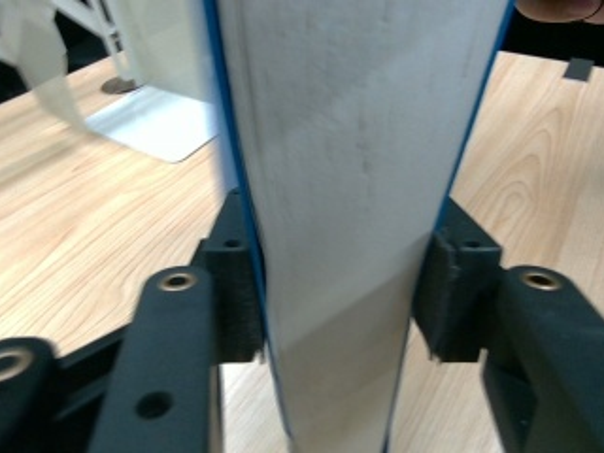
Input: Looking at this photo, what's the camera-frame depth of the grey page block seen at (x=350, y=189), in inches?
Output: about 2.9 inches
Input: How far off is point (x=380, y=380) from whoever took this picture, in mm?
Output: about 105 millimetres
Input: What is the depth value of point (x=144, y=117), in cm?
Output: about 38.0 centimetres
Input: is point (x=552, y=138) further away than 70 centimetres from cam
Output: no
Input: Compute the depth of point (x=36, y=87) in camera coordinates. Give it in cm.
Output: about 34.1 centimetres
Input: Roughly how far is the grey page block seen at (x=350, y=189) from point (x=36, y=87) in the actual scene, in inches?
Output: about 14.5 inches
